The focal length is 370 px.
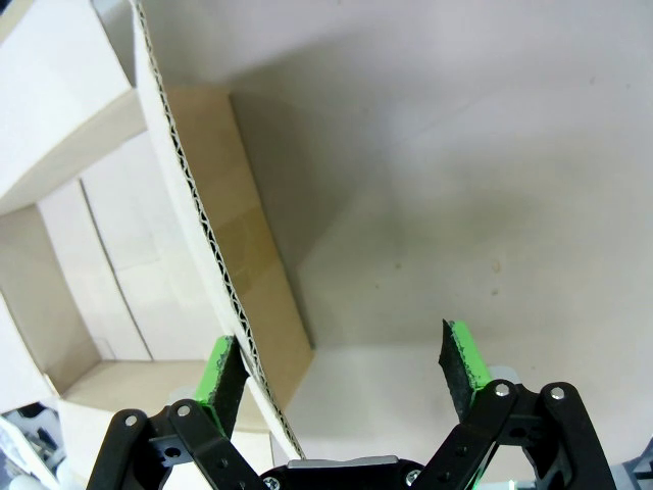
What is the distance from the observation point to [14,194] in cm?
28.8

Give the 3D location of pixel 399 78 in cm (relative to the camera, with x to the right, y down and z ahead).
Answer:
(5.2, -12.7, 24.6)

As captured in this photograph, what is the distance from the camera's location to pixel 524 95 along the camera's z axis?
0.223m

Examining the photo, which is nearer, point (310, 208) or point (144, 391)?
point (310, 208)

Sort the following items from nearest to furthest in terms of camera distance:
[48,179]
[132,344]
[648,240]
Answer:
[648,240] → [48,179] → [132,344]

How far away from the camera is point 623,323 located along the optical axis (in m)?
0.252

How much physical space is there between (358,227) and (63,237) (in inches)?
15.19

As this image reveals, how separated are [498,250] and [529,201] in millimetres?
45

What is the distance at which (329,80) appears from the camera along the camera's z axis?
260 mm

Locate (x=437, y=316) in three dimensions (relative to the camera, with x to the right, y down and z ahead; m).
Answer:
(0.093, 0.054, 0.302)

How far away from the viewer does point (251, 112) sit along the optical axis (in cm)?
28.6

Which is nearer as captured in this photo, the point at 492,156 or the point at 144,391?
the point at 492,156

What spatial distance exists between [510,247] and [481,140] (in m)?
0.085

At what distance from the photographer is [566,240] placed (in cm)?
24.8

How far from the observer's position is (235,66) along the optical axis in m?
0.275

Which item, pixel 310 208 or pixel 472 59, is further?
pixel 310 208

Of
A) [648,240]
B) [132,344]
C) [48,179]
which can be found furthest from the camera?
[132,344]

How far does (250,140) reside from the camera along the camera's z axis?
0.964 ft

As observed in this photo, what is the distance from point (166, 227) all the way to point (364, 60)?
0.239m

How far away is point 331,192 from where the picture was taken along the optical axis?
0.291 metres

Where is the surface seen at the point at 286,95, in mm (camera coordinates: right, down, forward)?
(-32, -124, 273)

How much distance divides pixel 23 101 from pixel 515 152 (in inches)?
15.66

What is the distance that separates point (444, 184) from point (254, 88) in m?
0.168
